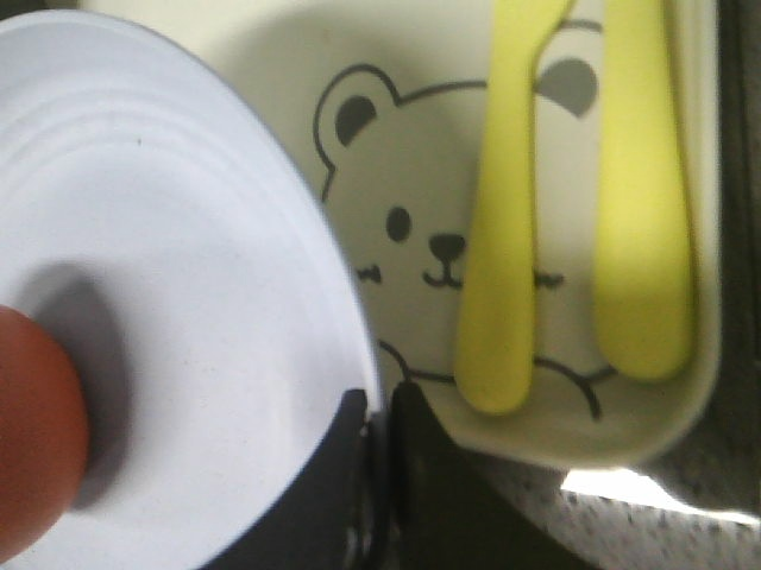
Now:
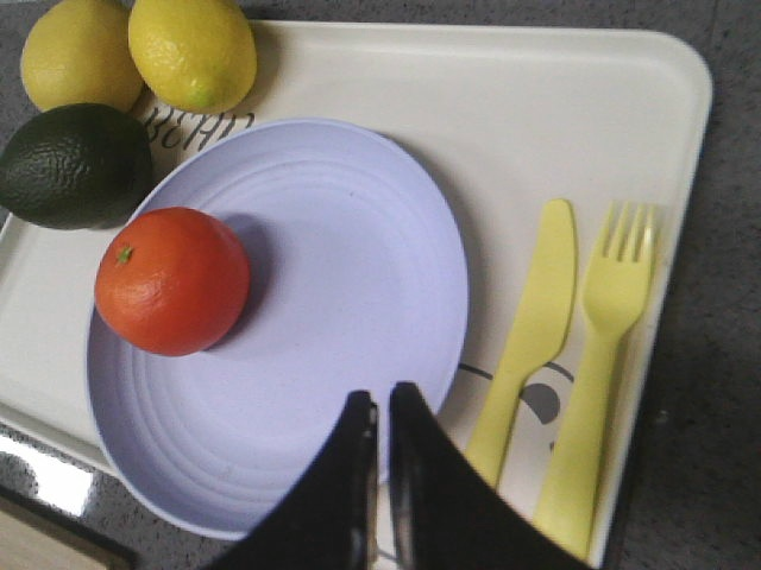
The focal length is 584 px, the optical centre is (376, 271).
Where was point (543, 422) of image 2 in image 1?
[579, 114]
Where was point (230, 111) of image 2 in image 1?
out of view
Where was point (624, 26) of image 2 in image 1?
out of view
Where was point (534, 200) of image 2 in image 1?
out of view
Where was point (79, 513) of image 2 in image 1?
hidden
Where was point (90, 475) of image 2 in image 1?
hidden
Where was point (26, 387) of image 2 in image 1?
hidden
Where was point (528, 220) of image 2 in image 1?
out of view
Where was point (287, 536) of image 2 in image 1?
on the gripper
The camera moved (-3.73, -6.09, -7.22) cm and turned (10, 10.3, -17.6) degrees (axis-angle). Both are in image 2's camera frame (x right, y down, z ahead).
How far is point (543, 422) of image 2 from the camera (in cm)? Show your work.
Same point in image 1: (579, 114)
Lens distortion: small
With the camera's turn undone = (579, 114) rotated by (-10, -10.3, 17.6) degrees = (485, 271)
Parallax in y = 271 − 422 = -151 px
Pixels from centre = 271 − 271 = 0 px
Depth = (focal length × move down − pixels from centre × move ahead) ÷ parallax = (584 × (-6.09) − 0 × (-7.22)) ÷ (-151) = (-3556.56 − 0) ÷ (-151) = -3556.56 ÷ (-151) = 23.6 cm
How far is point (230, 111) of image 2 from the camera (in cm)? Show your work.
Same point in image 1: out of view, so can't triangulate
Depth by eye ≈ 35.5 cm
